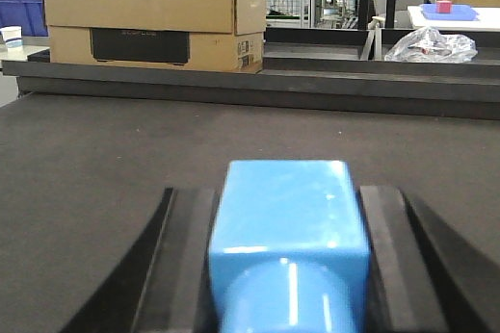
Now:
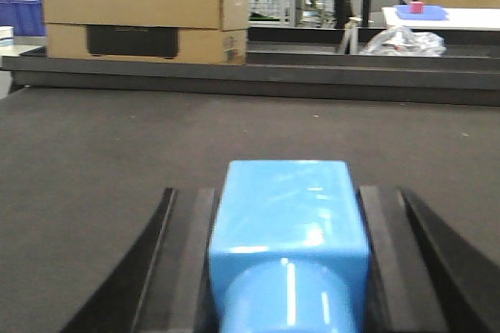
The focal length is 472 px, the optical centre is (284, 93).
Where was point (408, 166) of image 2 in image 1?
[446, 195]
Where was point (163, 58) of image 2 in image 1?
[172, 64]
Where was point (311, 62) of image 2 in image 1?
[333, 68]
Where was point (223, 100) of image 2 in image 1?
[237, 111]
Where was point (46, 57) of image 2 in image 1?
[49, 62]
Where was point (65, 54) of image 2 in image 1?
[69, 59]
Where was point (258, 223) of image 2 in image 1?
moved
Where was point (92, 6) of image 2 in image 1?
[97, 8]
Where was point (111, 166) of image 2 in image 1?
[110, 190]
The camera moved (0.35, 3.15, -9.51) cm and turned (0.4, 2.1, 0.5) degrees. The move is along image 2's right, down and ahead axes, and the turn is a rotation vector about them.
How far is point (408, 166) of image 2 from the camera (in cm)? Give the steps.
Same point in image 1: (446, 195)
Lens distortion: small
Without the rotation = (446, 195) rotated by (-0.4, -2.1, -0.5) degrees = (428, 196)
Parallax in y = 196 - 166 = 30 px
Pixels from centre = 196 - 93 = 103 px
Depth = (focal length * move down - pixels from centre * move ahead) / parallax = (472 * 3.15 - 103 * (-9.51)) / 30 = (1486.8 - (-979.53)) / 30 = 2466.33 / 30 = 82.2 cm
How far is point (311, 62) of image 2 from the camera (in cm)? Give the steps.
Same point in image 1: (333, 68)
Lens distortion: small
Without the rotation = (333, 68) rotated by (-0.4, -2.1, -0.5) degrees = (315, 71)
Parallax in y = 71 - 62 = 9 px, too small to triangulate
Depth by eye ~ 130.3 cm
